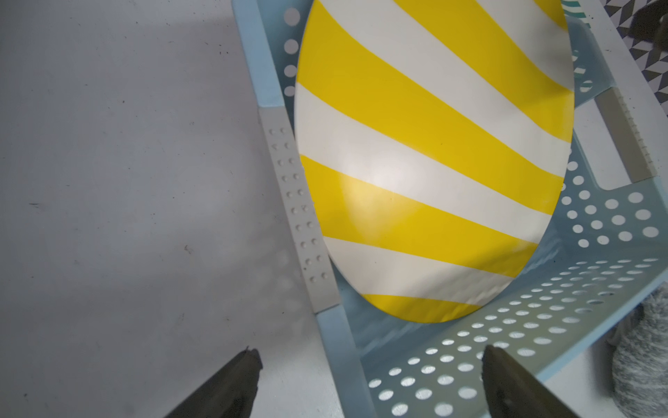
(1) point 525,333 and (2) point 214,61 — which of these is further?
(2) point 214,61

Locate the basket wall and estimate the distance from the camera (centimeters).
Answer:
(343, 343), 8.5 centimeters

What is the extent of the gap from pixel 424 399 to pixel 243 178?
0.563 ft

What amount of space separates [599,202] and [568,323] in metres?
0.155

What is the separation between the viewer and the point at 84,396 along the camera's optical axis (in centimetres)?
12.3

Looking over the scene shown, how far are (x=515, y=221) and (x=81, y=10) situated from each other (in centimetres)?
36.5

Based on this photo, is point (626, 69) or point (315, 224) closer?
point (315, 224)

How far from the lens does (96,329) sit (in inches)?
5.11

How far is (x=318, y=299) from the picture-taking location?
8.5 centimetres

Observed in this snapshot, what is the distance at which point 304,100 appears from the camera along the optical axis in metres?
0.119

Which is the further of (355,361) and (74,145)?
(74,145)

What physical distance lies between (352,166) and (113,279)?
15.3 cm

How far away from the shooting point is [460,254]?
0.603ft

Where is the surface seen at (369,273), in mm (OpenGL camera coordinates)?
(14, -33, -150)

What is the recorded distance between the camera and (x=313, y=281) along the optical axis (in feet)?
0.278

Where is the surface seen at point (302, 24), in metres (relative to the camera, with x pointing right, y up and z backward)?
(-0.026, 0.104, -0.133)

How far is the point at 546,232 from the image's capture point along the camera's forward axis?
25.4cm

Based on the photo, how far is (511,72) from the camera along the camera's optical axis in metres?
0.185

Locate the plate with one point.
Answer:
(434, 163)
